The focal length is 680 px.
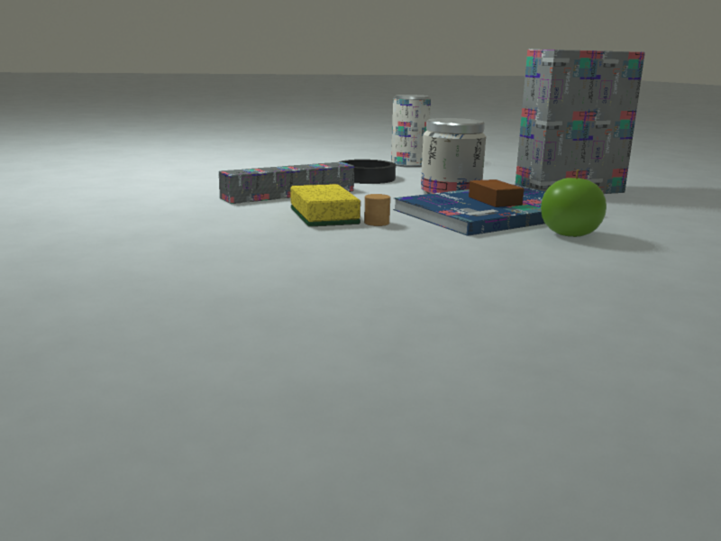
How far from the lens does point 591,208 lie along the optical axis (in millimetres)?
739

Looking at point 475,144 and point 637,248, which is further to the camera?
point 475,144

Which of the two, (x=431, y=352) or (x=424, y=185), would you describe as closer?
(x=431, y=352)

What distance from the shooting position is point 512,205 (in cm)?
84.7

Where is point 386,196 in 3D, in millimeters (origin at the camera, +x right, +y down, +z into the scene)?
(30, -88, 807)

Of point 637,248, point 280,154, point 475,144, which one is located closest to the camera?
point 637,248

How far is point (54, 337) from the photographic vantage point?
18.79 inches

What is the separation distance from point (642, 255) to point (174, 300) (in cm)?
47.2

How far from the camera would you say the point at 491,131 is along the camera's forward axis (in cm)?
181.2

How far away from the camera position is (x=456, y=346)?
47.9cm

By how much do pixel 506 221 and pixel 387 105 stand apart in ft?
6.227

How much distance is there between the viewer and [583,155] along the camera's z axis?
38.78 inches

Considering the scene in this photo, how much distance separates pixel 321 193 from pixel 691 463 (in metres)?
0.561

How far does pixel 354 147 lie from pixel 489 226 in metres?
0.715

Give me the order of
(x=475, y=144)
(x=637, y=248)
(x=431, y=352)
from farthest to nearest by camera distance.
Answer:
(x=475, y=144) → (x=637, y=248) → (x=431, y=352)

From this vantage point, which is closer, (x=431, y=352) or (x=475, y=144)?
(x=431, y=352)

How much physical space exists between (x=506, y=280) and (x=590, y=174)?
45.7 centimetres

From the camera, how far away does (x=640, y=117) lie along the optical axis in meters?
2.325

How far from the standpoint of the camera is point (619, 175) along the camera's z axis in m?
1.020

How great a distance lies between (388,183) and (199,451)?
76.1cm

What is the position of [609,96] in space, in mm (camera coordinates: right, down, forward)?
(355, -247, 972)

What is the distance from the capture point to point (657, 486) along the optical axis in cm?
32.8

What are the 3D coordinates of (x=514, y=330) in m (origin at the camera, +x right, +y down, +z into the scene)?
(0.115, 0.045, 0.509)
